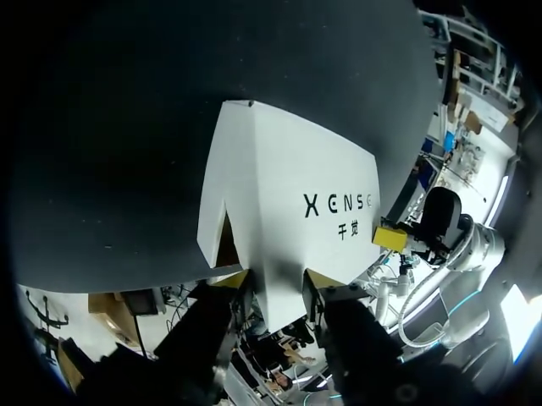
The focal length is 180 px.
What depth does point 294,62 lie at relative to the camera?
11.9 cm

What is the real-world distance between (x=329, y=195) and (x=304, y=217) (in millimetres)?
33

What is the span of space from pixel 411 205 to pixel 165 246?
1.421 meters

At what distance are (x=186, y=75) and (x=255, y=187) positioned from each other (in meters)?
0.096

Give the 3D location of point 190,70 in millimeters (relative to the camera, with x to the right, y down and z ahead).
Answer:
(-61, -96, 83)

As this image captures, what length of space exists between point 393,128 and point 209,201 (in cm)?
36.4

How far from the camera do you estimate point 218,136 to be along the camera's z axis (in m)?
0.119

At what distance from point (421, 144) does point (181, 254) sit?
761 millimetres

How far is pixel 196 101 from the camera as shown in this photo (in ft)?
0.333

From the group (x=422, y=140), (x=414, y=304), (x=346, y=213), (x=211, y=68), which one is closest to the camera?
(x=211, y=68)

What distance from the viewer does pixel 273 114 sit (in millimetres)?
100

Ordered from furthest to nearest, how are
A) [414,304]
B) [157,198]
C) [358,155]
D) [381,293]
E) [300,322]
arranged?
1. [414,304]
2. [300,322]
3. [381,293]
4. [358,155]
5. [157,198]

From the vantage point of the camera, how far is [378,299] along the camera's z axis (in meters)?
1.139

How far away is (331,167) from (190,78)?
0.421 ft

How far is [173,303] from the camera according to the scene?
859 mm

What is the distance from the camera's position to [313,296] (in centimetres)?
8.7

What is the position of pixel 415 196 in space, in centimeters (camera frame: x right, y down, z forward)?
(97.4, -8.9, 100.2)

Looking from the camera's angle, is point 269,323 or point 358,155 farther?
point 358,155

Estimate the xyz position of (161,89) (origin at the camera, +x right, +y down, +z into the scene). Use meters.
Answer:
(-0.079, -0.081, 0.080)

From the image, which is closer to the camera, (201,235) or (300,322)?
(201,235)

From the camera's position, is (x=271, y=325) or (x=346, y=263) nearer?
(x=271, y=325)

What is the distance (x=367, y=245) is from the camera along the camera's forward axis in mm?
189

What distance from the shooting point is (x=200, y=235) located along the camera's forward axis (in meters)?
0.161
